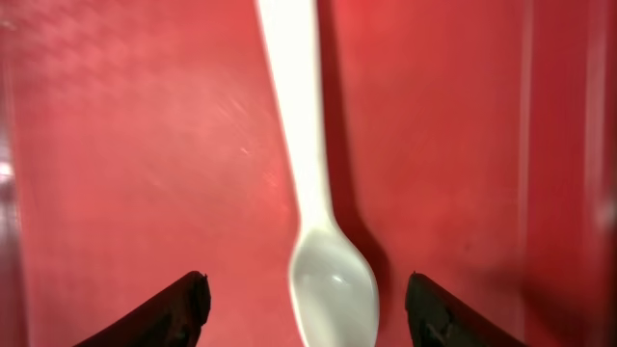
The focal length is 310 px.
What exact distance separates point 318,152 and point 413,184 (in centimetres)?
3.5

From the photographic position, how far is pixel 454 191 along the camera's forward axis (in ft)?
0.340

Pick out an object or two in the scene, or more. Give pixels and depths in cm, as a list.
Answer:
- red tray (115, 145): 16.0 cm
- spoon (308, 183): 11.3 cm

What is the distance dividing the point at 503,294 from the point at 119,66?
0.190 m

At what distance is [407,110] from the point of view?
107 mm

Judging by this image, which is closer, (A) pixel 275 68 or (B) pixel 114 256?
(A) pixel 275 68

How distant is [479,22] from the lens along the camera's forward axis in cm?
9.8

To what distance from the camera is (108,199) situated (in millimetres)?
165

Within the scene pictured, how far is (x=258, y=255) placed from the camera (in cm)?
13.3

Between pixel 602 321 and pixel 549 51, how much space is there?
8.1 centimetres

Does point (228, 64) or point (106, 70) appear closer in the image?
point (228, 64)

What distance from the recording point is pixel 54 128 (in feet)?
0.580

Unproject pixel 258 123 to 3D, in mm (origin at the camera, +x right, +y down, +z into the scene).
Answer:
(-19, -20, 129)

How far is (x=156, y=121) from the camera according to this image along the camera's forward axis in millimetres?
149

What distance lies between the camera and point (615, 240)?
8.9cm

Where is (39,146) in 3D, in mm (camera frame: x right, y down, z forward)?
(-157, -16, 183)

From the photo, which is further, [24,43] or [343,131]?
[24,43]

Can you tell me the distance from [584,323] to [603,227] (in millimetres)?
29
